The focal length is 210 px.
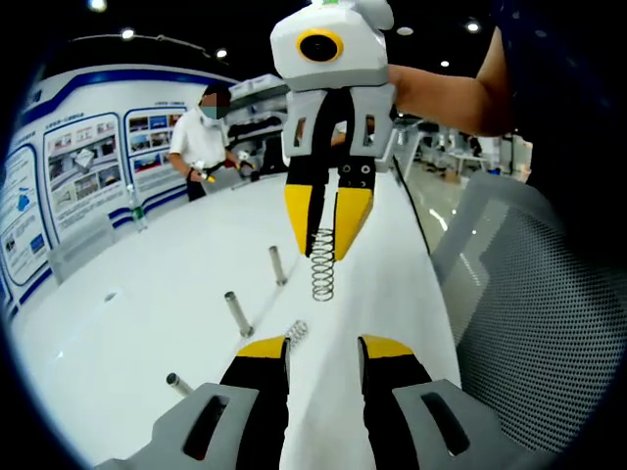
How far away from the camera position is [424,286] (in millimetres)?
250

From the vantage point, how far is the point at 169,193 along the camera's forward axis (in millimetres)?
1928

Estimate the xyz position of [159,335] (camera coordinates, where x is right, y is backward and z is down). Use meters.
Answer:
(-0.215, -0.196, 0.127)

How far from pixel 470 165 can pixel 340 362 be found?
533.0cm

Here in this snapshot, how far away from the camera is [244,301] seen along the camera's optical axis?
0.264 m

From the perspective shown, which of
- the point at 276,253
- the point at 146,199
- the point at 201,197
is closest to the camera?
the point at 276,253

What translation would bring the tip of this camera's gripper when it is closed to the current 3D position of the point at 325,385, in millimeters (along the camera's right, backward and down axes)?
(2, -33, 67)

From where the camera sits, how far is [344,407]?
127 millimetres

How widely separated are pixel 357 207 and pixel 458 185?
459.5cm

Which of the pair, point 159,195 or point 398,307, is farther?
point 159,195

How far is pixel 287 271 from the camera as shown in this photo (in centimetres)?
32.2

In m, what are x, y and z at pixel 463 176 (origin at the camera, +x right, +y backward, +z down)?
(3.147, -3.592, -1.391)

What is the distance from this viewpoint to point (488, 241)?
0.660ft

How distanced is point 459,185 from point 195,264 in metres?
4.620

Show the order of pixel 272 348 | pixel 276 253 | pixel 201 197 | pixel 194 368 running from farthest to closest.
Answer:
pixel 201 197
pixel 276 253
pixel 194 368
pixel 272 348

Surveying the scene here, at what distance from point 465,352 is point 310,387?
173 mm

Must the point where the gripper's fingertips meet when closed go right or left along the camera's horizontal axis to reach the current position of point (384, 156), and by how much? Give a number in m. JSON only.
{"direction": "right", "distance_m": 0.038}

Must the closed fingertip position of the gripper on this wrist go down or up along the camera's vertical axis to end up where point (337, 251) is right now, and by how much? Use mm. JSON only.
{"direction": "up", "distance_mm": 52}

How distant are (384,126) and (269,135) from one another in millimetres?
2633

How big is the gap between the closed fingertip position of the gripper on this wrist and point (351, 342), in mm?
92

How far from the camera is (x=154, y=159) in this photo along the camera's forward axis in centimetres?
162.3

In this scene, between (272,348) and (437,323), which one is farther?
(437,323)

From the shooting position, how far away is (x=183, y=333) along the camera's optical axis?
20.5 centimetres

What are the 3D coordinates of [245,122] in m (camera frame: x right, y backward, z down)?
(-0.932, -2.201, -1.481)

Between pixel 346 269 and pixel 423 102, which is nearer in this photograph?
pixel 423 102

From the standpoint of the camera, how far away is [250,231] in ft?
1.637

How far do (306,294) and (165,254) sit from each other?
1.372 feet
